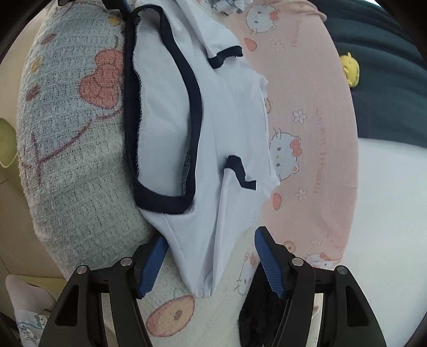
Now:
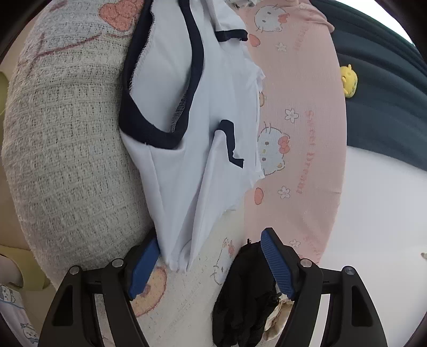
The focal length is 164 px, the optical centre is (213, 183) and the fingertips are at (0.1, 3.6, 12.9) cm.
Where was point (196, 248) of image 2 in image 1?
[218, 275]
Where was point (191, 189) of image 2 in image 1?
[208, 229]
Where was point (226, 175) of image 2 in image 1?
[241, 200]
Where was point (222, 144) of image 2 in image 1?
[232, 179]
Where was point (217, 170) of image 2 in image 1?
[231, 200]
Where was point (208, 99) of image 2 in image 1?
[213, 135]
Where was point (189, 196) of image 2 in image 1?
[207, 236]
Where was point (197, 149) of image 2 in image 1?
[209, 194]
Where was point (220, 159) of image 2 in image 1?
[232, 191]
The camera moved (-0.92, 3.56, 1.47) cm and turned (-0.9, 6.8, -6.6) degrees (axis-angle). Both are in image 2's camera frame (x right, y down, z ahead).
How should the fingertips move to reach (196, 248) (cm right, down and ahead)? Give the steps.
In image 1: (218, 275)
Lens distortion: too large to triangulate
Depth by eye ≈ 13.7 cm
Right of the camera ≈ -1.5 cm
Down from the camera ≈ 5.7 cm
From the fingertips = (right, down, depth) − fingertips = (-1.5, 5.7, 13.7) − (0.1, 3.6, 12.9) = (-1.6, 2.1, 0.8) cm
Between the fingers? no
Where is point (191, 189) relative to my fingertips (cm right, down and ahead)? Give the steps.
In image 1: (208, 229)
Lens distortion: small
With the camera's turn undone = (208, 229) rotated by (0.9, -6.8, 6.6) degrees = (183, 225)
Shift in y = 225 − 189 = 36 px
Pixels from centre = 225 − 183 = 42 px
Depth = (focal length × move down − pixels from centre × move ahead) ÷ shift = (164 × 3.56 − 42 × 1.47) ÷ 36 = (583.84 − 61.74) ÷ 36 = 522.1 ÷ 36 = 14.5 cm
Right of the camera = (x − centre x) × depth ÷ focal length = (191 − 213) × 14.5 ÷ 164 = -1.9 cm
Down from the camera = (y − centre y) × depth ÷ focal length = (189 − 183) × 14.5 ÷ 164 = 0.5 cm
From the fingertips = (right, down, depth) − fingertips = (-1.9, 0.5, 14.5) − (0.1, 3.6, 12.9) = (-2.0, -3.1, 1.6) cm
Between the fingers? no
